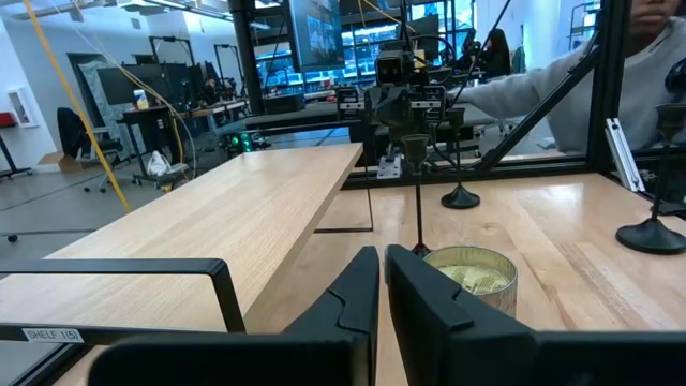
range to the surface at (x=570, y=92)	71.1 cm.
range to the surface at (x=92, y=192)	412.8 cm.
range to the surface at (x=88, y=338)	18.0 cm.
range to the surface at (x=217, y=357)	3.6 cm.
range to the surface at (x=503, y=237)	49.7 cm.
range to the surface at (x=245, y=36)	111.6 cm.
